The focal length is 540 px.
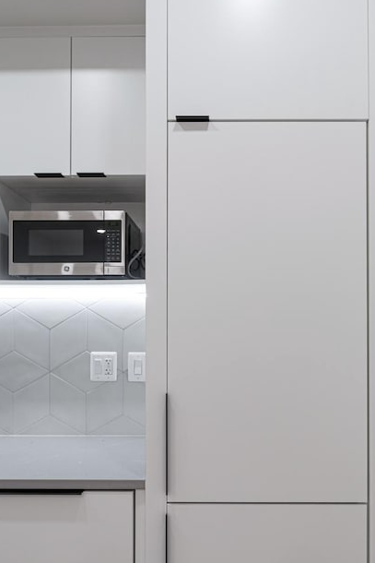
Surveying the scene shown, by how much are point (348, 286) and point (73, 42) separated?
131 centimetres

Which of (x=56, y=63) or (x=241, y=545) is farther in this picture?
(x=56, y=63)

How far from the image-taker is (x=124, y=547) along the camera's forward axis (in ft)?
5.05

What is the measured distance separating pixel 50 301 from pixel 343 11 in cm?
149

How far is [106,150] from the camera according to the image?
6.51 ft

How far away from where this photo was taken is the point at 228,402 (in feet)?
5.03

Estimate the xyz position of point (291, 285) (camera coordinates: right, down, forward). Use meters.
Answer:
(0.30, 0.01, 1.56)

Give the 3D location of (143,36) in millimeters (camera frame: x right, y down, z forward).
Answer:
(-154, -865, 2020)

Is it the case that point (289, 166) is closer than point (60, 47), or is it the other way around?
point (289, 166)

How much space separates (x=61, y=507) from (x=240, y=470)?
54cm

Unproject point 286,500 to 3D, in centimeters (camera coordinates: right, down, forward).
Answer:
(28, 63, 150)

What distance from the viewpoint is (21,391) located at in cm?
224

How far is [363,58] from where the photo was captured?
5.22 feet

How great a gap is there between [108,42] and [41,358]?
1.23 meters

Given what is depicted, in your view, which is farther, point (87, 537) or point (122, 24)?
point (122, 24)

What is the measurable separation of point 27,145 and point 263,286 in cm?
103

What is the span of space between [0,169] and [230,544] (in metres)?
1.48

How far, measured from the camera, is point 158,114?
5.31 ft

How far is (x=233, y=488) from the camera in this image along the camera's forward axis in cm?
151

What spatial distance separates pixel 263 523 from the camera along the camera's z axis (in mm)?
1498

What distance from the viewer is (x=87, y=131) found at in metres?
1.99
